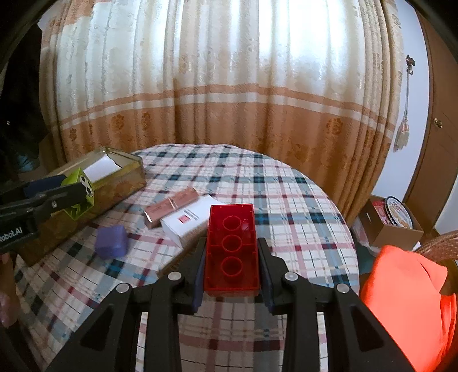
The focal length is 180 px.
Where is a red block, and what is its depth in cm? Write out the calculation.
Location: (232, 249)
Opposite edges: (205, 250), (257, 249)
Size in pixels = √((257 - 205)² + (250 - 249)²) = 52 px
Real size ≈ 3.1 cm
Distance from the camera = focal length × real size / size in pixels = 180 × 3.1 / 52 = 10.7 cm
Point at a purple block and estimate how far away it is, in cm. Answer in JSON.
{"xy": [112, 242], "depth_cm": 16.4}
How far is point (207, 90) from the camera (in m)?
0.53
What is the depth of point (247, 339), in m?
0.10
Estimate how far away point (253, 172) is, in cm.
34.5
